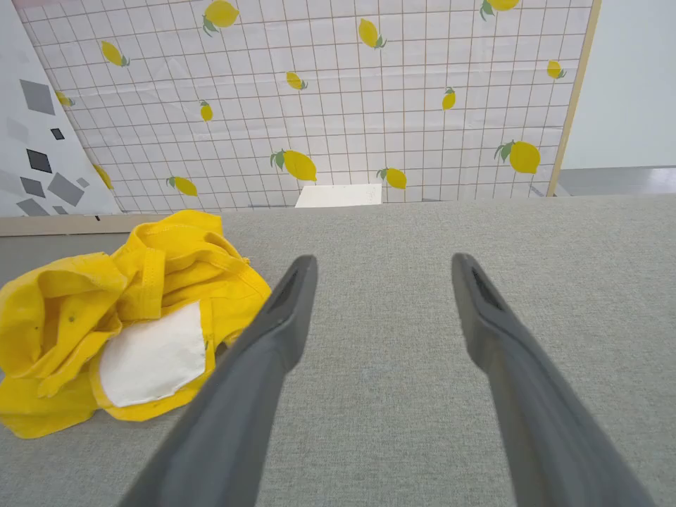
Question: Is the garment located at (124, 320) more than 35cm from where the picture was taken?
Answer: no

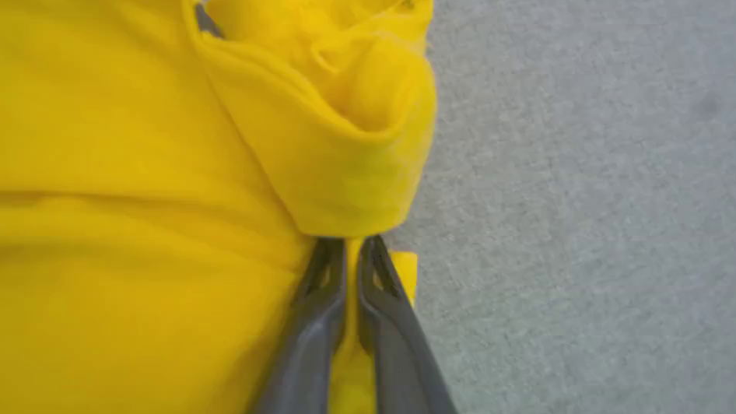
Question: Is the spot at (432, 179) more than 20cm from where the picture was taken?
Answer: no

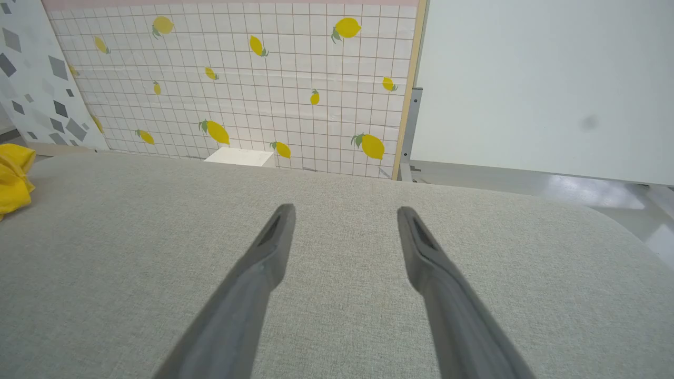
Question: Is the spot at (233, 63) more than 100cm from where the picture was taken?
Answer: no

